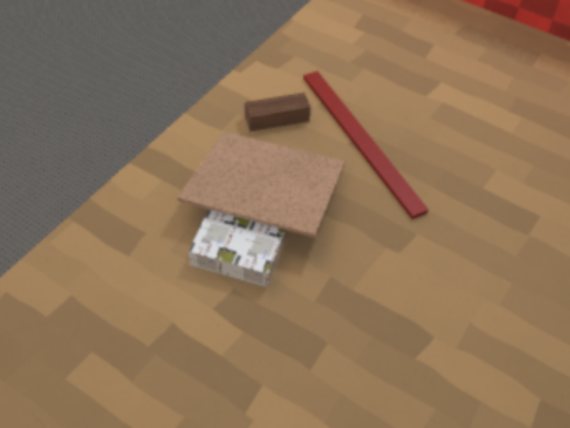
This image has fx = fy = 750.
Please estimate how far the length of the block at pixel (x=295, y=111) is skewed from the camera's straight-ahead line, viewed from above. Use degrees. about 72°
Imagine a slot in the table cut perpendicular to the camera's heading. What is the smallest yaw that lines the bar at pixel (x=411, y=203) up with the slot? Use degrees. about 63°
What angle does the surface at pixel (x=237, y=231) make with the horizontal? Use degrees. about 0°
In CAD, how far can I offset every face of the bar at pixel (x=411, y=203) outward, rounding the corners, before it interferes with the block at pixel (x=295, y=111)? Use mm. about 26 mm
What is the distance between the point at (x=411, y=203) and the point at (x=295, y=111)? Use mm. about 196 mm
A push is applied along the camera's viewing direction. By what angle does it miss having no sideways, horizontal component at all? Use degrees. about 39°
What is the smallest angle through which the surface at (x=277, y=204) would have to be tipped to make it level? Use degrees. about 13°
